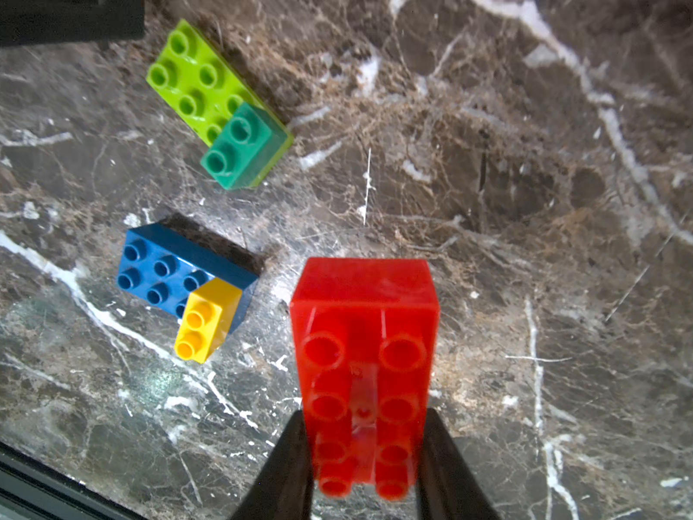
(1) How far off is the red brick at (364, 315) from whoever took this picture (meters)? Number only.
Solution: 0.06
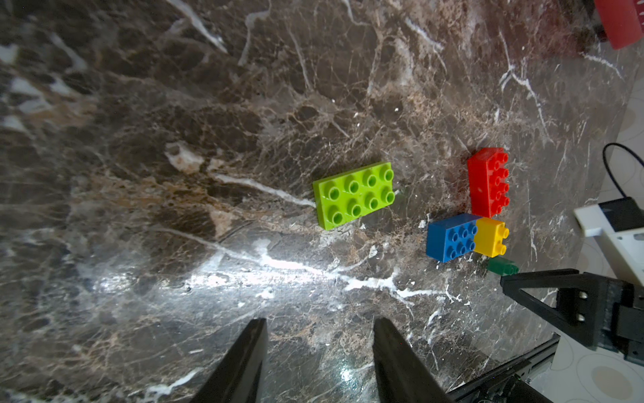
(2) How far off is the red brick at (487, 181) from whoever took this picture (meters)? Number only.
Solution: 0.23
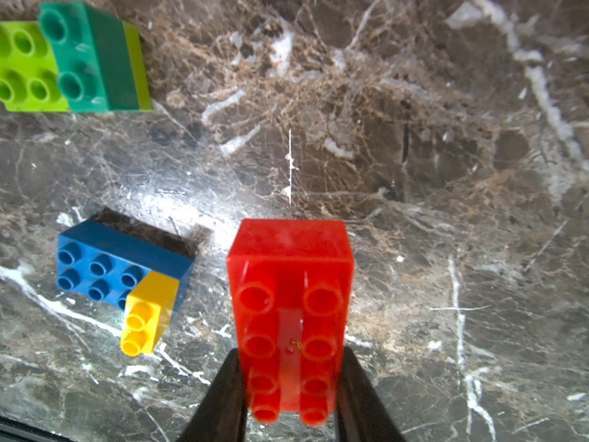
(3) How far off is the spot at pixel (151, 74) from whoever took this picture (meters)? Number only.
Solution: 0.11
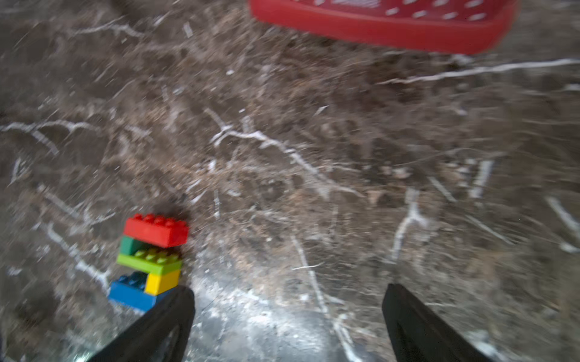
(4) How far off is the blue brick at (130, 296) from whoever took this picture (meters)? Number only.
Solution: 0.23
